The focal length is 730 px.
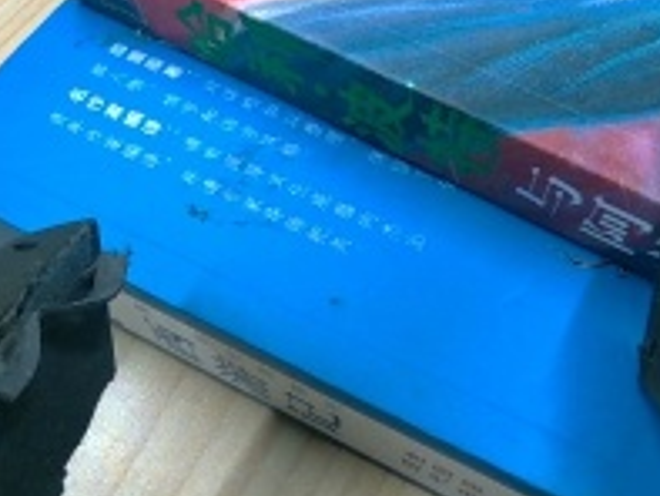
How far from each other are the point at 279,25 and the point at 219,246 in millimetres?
35

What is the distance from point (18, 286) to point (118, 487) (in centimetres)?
5.8

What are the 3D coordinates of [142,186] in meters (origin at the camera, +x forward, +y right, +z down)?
(0.118, -0.030, -0.010)

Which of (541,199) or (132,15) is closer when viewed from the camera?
(541,199)

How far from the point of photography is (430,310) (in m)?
0.106

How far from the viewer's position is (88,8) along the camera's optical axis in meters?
0.136

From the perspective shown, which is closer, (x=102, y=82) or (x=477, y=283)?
(x=477, y=283)

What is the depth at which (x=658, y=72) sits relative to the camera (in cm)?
10.5

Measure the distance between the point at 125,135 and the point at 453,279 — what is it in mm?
59

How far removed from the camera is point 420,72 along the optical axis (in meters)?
0.107

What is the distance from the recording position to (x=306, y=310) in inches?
4.20

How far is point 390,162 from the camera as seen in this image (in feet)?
0.388

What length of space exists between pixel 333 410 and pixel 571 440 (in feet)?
0.113

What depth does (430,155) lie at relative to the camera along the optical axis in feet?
0.372

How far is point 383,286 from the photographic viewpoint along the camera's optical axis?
108 millimetres

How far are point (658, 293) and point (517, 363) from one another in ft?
0.074

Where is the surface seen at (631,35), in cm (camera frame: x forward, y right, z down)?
(10.9, 4.5, -3.1)

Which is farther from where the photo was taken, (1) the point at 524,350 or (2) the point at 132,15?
(2) the point at 132,15

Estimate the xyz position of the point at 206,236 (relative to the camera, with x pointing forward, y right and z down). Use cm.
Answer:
(11.3, -1.9, -0.2)

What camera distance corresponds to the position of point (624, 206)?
0.324 feet

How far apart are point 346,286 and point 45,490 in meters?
0.050
